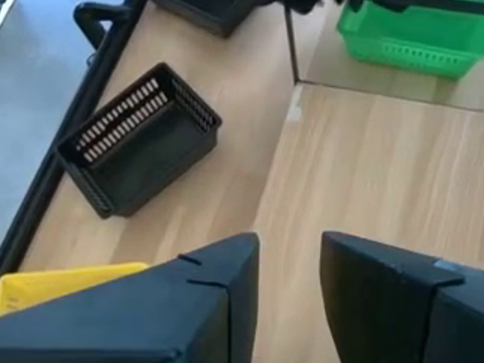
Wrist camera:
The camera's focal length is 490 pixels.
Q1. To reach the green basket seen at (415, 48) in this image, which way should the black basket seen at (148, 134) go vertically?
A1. Up

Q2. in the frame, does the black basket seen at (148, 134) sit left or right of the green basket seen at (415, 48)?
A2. Left

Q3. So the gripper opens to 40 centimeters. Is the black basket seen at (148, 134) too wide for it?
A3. Nope

